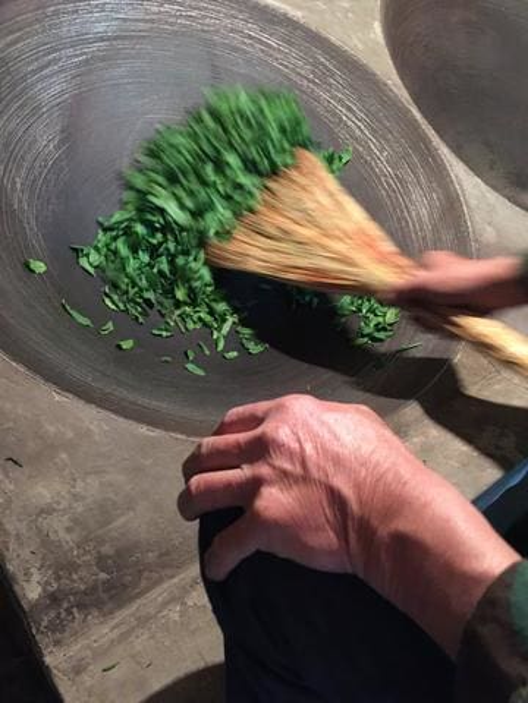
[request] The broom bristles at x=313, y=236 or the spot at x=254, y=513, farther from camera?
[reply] The broom bristles at x=313, y=236, I'd say.
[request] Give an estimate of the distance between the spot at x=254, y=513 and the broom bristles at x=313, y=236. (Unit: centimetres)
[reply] The distance is about 51.0 centimetres.
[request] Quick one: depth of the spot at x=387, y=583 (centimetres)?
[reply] I'd say 88.0 centimetres.
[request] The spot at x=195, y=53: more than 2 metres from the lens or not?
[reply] Nope.
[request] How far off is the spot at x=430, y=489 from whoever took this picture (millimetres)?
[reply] 886 millimetres.
